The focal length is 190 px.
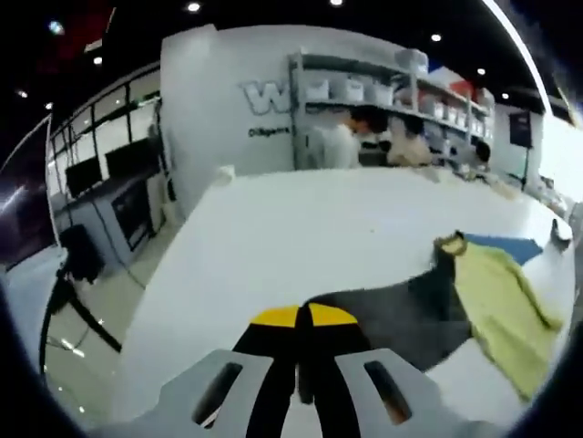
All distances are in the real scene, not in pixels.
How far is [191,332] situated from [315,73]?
2.824 meters

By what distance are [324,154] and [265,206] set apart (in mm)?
964

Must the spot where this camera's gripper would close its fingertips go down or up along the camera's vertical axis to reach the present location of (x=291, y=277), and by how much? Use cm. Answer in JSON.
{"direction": "down", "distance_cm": 4.5}

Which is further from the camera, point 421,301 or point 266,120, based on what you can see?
point 266,120

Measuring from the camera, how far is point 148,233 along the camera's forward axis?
173.9 centimetres

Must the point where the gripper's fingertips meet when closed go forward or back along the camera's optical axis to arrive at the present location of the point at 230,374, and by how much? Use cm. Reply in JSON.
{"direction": "back", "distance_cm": 7.4}

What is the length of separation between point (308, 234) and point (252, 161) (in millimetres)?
2257

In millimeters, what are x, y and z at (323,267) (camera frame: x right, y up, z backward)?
(49, -84, -330)

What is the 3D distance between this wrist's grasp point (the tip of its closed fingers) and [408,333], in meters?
0.178

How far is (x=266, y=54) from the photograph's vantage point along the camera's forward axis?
181.2 cm

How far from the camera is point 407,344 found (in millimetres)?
166

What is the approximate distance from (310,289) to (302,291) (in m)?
0.012

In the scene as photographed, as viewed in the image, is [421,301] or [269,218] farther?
[269,218]

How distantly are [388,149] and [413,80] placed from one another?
44.14 inches

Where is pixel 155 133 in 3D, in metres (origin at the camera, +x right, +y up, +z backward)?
(-1.615, 0.989, -1.620)

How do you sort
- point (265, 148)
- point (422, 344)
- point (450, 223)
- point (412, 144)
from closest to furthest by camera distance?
1. point (422, 344)
2. point (450, 223)
3. point (412, 144)
4. point (265, 148)

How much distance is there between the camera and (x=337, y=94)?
75.04 inches

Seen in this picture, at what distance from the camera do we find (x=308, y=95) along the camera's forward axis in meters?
1.734

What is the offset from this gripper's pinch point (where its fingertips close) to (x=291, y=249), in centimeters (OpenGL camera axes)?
(-0.7, -0.8, -25.7)

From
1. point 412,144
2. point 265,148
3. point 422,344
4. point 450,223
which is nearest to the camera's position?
point 422,344

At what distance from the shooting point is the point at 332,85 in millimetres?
1945

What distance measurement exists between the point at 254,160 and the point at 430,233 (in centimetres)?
237.7

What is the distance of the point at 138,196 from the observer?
4.921 feet

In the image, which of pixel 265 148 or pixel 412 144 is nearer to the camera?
pixel 412 144

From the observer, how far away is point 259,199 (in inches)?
25.10

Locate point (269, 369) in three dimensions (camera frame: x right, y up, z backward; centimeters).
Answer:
(-0.9, -5.2, -5.2)

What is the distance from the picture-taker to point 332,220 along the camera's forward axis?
48.4 cm
